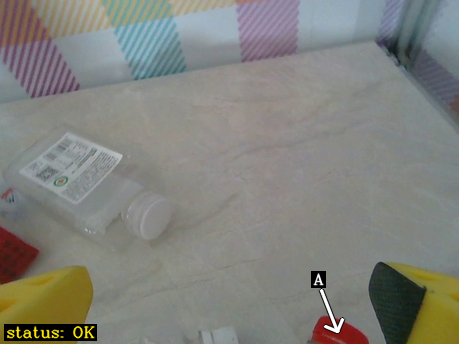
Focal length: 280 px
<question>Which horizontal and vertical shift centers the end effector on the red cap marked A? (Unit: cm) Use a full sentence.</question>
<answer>In the plane normal to the approach direction, the tool must move to align with the red cap marked A by 6 cm to the right and 8 cm down.</answer>
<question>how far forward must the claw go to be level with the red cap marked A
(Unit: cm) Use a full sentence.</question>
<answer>Along the tool axis, the red cap marked A sits beyond the tool tip by 4 cm.</answer>
